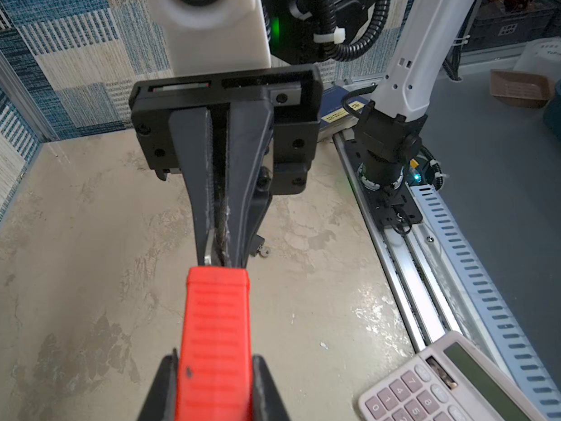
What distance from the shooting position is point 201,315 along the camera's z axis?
0.287 feet

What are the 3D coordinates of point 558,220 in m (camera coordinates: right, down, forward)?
(0.401, 0.013, 0.553)

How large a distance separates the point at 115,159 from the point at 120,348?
1.336 feet

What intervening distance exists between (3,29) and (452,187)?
0.931m

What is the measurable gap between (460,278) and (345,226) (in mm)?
165

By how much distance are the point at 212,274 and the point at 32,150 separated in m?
0.869

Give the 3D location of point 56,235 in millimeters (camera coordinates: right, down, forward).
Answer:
(-438, 46, 520)

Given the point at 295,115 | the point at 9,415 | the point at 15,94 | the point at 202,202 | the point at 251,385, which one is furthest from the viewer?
the point at 15,94

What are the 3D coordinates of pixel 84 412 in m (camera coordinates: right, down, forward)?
(-0.260, 0.251, 0.366)

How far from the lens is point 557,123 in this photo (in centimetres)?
64.6

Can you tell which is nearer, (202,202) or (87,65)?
(202,202)

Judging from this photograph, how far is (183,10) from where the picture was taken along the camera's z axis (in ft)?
0.338

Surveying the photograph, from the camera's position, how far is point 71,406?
0.368 meters

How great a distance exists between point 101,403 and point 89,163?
480 mm

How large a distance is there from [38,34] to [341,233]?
2.396 ft

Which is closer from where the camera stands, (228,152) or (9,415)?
(228,152)

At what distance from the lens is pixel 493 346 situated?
1.455ft

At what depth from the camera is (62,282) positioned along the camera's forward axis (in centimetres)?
46.6

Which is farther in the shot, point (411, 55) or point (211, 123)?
point (411, 55)

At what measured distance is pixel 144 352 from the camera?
1.353 feet

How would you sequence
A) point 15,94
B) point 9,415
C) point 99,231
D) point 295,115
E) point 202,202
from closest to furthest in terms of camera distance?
1. point 202,202
2. point 295,115
3. point 9,415
4. point 99,231
5. point 15,94

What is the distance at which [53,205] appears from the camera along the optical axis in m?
0.563

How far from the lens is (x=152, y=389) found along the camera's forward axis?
7.5 cm
